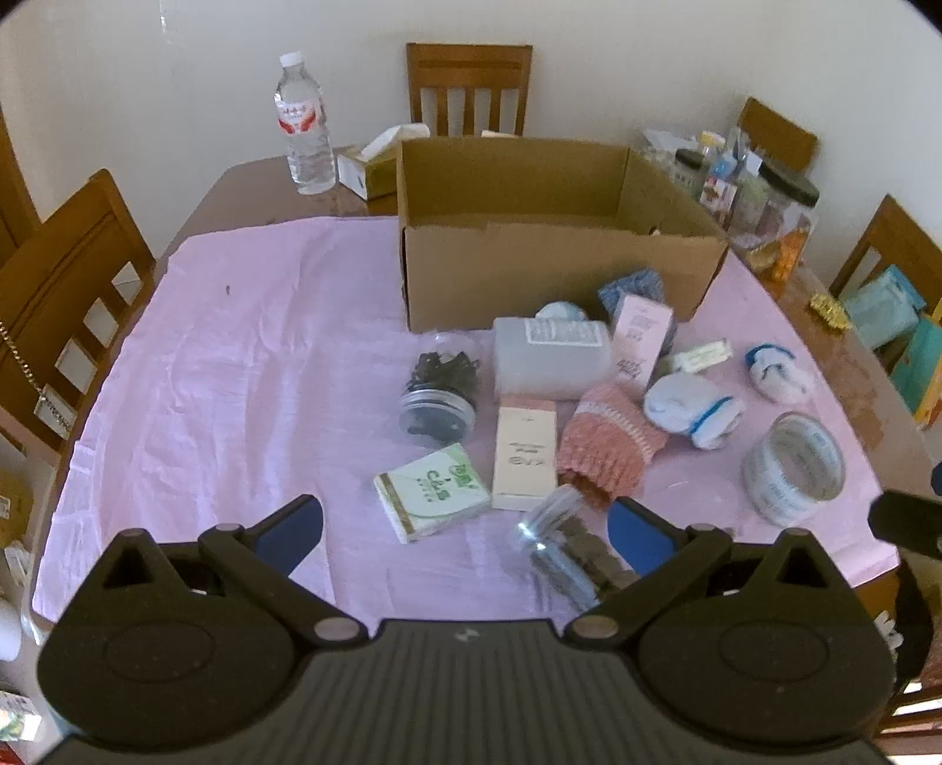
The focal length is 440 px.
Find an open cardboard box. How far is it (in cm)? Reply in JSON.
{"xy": [530, 271], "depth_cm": 31.6}
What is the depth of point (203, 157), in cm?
107.8
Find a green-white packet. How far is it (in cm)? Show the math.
Pixel: (433, 492)
Edge pixels: (386, 513), (477, 474)
Size in the image = √((477 - 386)² + (513 - 474)²) = 99 px
Real size ≈ 6.0 cm
Depth = focal length × real size / size in the image = 440 × 6.0 / 99 = 26.7 cm
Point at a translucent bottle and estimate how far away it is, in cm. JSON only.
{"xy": [551, 356], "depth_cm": 28.0}
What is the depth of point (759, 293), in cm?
43.1
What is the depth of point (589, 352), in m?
0.281
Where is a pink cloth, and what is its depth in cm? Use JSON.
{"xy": [248, 365], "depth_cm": 33.0}
